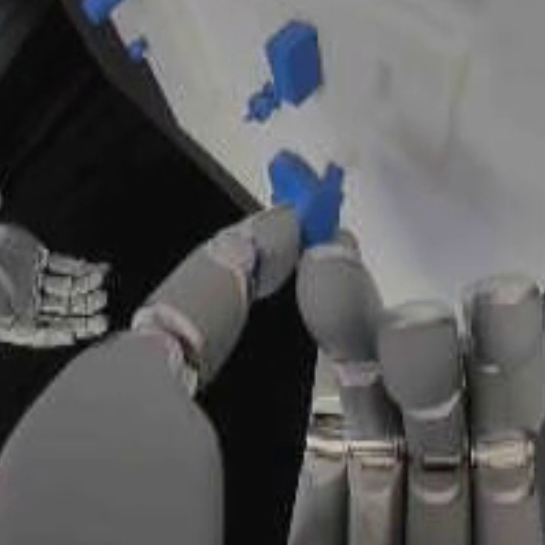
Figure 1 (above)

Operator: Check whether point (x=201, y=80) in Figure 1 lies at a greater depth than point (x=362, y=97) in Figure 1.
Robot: Yes.
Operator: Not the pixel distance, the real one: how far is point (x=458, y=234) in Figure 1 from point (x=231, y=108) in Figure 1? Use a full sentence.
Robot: The 3D distance between point (x=458, y=234) in Figure 1 and point (x=231, y=108) in Figure 1 comes to 18.2 cm.
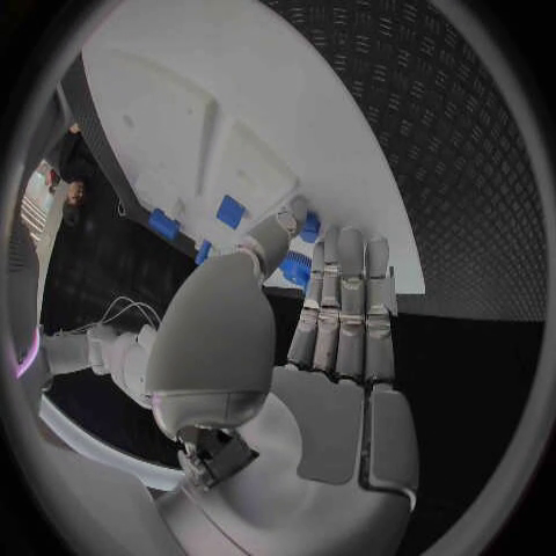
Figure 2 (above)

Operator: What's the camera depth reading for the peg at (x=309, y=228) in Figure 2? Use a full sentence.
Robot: From where the picture was taken, the peg at (x=309, y=228) in Figure 2 is about 11.9 cm away.
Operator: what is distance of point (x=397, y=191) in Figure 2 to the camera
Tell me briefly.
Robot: Point (x=397, y=191) in Figure 2 sits 7.3 cm from the camera.
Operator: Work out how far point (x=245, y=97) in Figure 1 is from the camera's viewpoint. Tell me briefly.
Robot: The depth at point (x=245, y=97) in Figure 1 is 23.4 cm.
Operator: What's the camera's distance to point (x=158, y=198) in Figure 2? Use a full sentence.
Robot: Point (x=158, y=198) in Figure 2 has a depth from the camera of 19.8 cm.
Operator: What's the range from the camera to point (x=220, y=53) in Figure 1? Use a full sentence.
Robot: Point (x=220, y=53) in Figure 1 has a depth from the camera of 21.7 cm.
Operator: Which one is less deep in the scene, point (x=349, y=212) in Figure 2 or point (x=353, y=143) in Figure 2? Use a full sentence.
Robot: Between point (x=353, y=143) in Figure 2 and point (x=349, y=212) in Figure 2, the nearer to the camera turns out to be point (x=353, y=143) in Figure 2.
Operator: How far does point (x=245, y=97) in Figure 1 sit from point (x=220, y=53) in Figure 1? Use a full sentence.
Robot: Taking depth into account, point (x=220, y=53) in Figure 1 and point (x=245, y=97) in Figure 1 are 2.8 cm apart.
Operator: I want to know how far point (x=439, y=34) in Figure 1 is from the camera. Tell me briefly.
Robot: The depth of point (x=439, y=34) in Figure 1 is 9.4 cm.
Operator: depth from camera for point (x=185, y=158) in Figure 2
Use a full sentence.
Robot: In camera coordinates, point (x=185, y=158) in Figure 2 has a depth of 10.3 cm.
